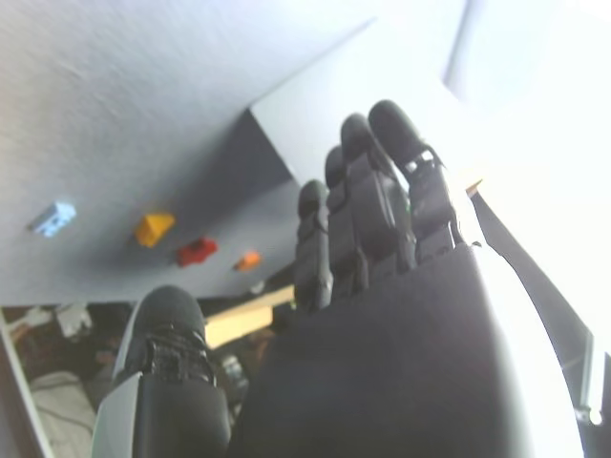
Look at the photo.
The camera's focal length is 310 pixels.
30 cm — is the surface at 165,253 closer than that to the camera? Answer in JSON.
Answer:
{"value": false}
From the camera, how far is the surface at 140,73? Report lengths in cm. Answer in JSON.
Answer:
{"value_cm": 20.5}
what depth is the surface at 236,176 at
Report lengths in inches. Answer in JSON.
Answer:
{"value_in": 14.6}
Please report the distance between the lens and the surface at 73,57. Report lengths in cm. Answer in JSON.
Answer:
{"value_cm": 17.4}
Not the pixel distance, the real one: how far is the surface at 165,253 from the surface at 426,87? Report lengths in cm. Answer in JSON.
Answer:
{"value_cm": 38.9}
